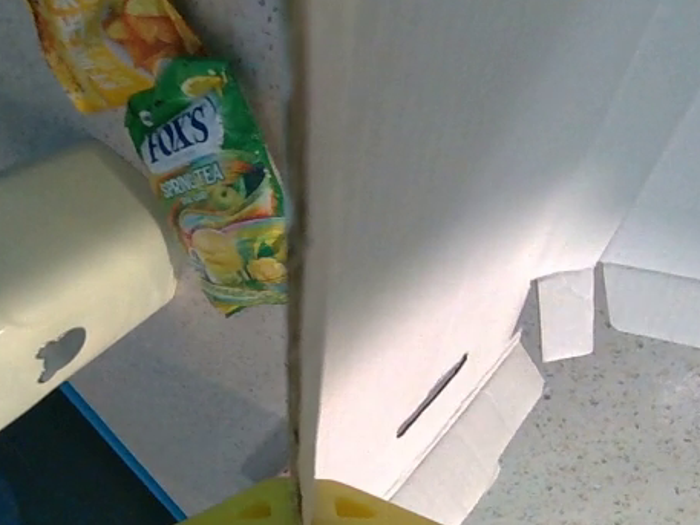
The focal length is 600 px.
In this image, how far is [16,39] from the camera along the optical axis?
0.447 metres

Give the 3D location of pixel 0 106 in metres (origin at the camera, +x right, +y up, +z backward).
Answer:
(-0.308, 0.138, -0.507)

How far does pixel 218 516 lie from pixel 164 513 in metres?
0.804

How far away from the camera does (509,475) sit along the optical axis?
1.249ft

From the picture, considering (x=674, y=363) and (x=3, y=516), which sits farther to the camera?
(x=3, y=516)

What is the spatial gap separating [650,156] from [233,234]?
0.218 meters

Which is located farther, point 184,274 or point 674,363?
point 184,274

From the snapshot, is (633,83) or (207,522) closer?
(207,522)

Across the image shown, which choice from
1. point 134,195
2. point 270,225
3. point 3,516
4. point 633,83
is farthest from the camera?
point 3,516

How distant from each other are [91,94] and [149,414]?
14.96 inches

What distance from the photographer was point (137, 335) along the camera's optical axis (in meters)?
0.570

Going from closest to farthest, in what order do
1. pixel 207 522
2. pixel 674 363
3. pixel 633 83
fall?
pixel 207 522
pixel 633 83
pixel 674 363

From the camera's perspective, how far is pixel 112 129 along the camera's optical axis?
1.422 feet

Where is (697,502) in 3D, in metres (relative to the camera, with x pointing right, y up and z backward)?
(0.178, -0.124, -0.316)

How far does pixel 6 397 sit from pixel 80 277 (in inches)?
3.54

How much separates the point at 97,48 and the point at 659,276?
0.318 metres

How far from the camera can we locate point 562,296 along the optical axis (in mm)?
244

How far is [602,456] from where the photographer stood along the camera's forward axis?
1.100 feet

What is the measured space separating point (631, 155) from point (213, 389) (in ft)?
1.350

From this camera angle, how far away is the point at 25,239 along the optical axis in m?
0.361

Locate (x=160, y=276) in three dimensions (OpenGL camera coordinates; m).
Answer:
(-0.144, -0.010, -0.444)

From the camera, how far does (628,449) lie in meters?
0.323

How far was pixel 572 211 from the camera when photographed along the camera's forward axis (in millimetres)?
232
